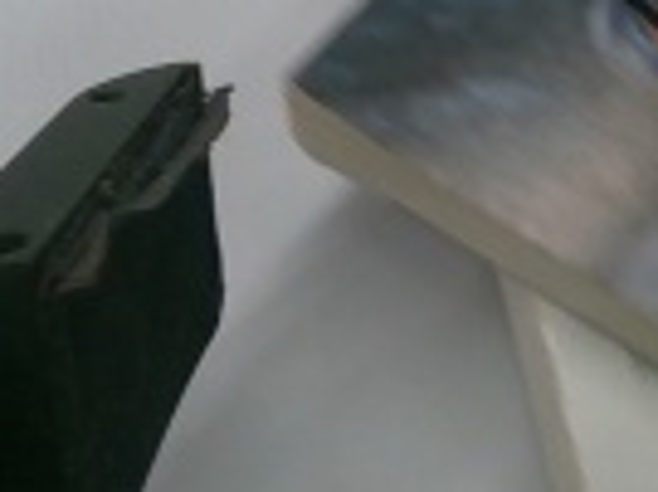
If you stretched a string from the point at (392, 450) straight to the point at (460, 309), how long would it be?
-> 1.9 centimetres
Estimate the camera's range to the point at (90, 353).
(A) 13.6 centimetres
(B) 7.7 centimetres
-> (B)
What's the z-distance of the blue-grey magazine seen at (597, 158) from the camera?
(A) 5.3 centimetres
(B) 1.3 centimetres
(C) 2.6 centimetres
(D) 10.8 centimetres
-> (D)
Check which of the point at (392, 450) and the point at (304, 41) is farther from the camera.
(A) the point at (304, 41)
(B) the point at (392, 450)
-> (A)
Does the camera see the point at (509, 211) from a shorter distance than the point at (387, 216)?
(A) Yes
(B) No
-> (A)
